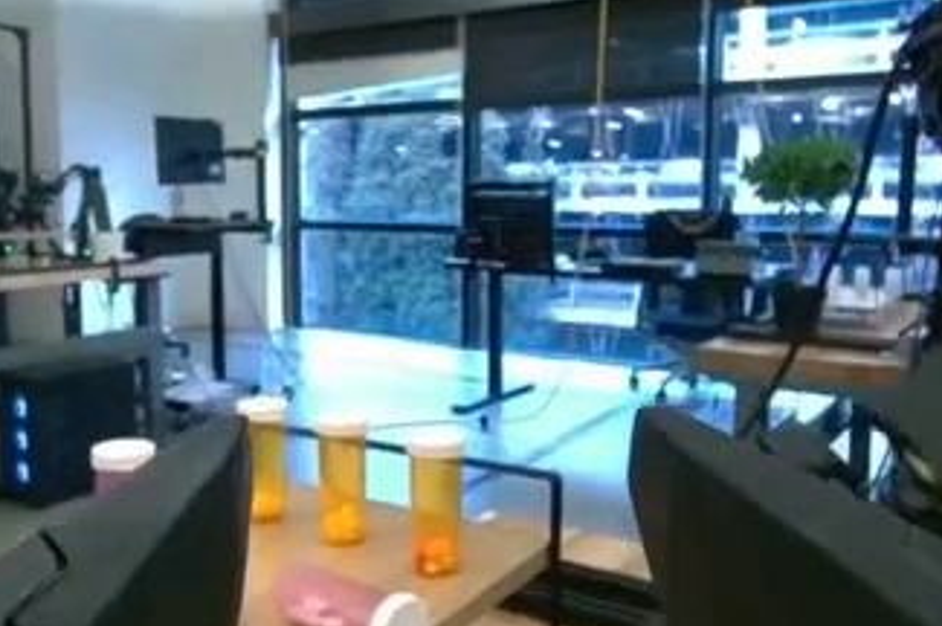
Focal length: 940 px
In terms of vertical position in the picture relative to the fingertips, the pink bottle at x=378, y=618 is further down.
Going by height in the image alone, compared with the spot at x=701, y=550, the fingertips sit higher.
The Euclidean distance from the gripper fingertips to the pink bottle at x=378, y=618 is 0.245 m.
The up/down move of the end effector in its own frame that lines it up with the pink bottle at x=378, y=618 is 0.168 m down.
